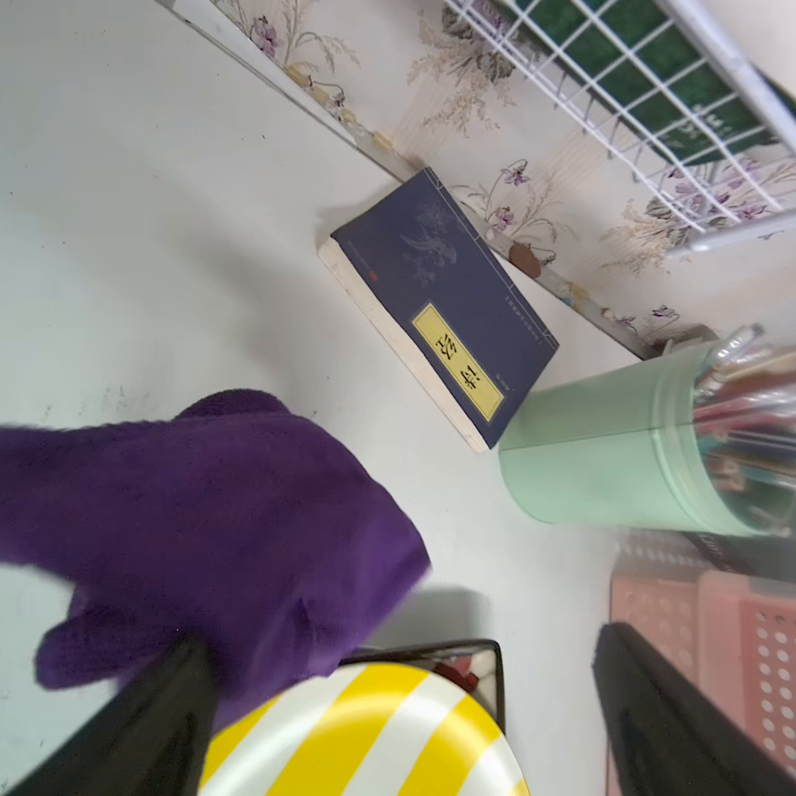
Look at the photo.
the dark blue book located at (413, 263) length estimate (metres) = 0.183
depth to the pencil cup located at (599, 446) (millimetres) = 273
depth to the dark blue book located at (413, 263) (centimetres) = 34.0
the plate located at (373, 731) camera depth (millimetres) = 258
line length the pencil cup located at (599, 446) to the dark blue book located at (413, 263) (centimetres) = 18.0
